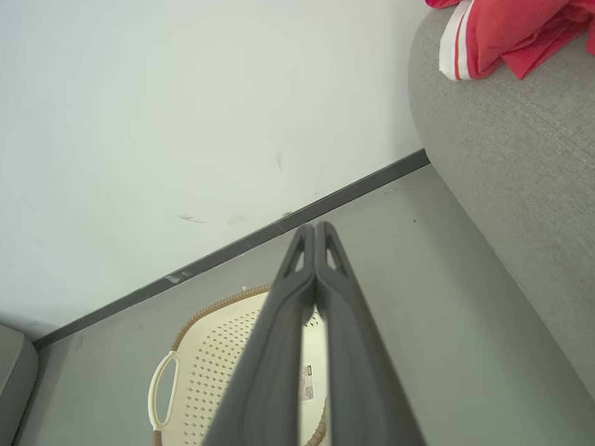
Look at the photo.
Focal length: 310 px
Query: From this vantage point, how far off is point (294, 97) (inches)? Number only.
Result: 19.9
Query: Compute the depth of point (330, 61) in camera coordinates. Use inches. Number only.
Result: 18.5
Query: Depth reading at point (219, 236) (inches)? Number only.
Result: 29.2
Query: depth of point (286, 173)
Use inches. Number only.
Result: 24.5
